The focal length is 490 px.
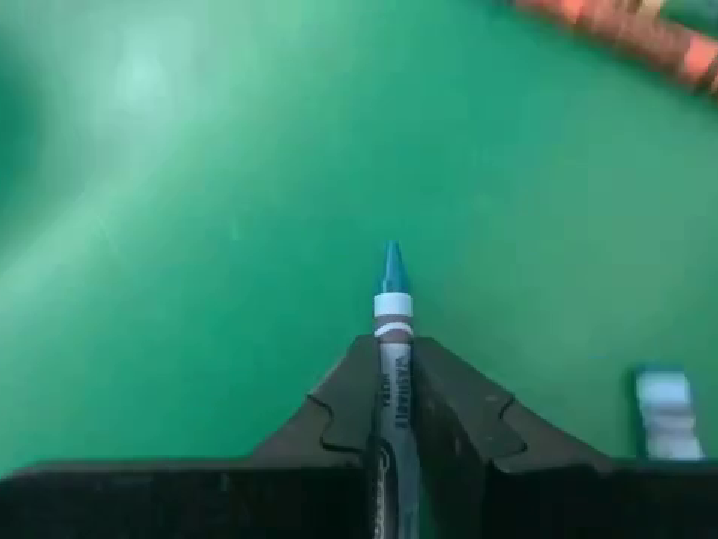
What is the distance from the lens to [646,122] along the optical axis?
125mm

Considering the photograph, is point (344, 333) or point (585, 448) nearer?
point (585, 448)

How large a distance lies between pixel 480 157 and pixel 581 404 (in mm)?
66

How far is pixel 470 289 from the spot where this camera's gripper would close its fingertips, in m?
0.026

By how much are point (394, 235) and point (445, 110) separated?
40 mm

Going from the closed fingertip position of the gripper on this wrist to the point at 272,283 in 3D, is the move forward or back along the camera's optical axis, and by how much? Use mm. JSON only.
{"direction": "forward", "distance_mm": 19}

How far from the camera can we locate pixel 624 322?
0.111 metres

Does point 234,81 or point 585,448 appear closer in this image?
point 585,448

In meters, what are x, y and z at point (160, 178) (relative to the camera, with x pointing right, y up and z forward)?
(-0.060, 0.027, 0.146)

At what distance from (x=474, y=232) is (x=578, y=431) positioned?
2.03 inches

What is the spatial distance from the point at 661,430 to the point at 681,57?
0.091 meters

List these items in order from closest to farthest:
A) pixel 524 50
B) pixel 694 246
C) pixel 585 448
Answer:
pixel 585 448
pixel 694 246
pixel 524 50

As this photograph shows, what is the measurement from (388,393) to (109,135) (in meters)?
0.124

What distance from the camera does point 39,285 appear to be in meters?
0.142

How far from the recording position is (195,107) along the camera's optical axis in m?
0.152

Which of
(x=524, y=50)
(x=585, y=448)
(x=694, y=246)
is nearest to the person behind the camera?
(x=585, y=448)

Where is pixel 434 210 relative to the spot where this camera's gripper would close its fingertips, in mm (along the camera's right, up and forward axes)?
(11, 35, 18)

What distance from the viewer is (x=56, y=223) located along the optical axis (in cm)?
14.7

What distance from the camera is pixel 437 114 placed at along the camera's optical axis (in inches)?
5.35

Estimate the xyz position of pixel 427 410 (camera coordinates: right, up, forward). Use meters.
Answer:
(0.012, -0.024, 0.083)

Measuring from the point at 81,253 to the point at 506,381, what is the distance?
124 millimetres

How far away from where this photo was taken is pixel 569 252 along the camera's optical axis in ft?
0.387

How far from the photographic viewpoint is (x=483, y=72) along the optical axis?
0.138 metres

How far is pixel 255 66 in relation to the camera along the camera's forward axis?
153 millimetres

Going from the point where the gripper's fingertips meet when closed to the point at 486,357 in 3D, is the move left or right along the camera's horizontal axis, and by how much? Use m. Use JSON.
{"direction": "right", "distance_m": 0.021}

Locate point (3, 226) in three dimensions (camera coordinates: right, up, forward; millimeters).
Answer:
(-113, 14, 151)

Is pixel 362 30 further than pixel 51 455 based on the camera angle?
Yes
